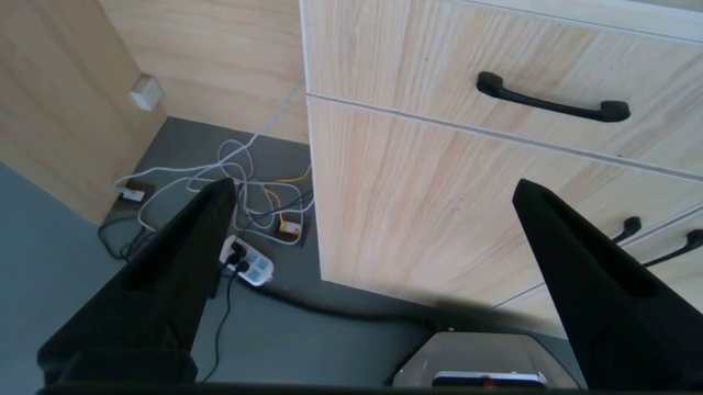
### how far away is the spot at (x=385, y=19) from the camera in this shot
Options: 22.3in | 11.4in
11.4in

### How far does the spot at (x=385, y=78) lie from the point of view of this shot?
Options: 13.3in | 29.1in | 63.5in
13.3in

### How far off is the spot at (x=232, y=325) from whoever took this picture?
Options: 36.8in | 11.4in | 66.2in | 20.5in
36.8in

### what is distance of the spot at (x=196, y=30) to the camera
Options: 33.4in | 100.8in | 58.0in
33.4in

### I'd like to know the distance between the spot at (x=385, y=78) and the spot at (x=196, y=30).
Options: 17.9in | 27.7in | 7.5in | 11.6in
27.7in

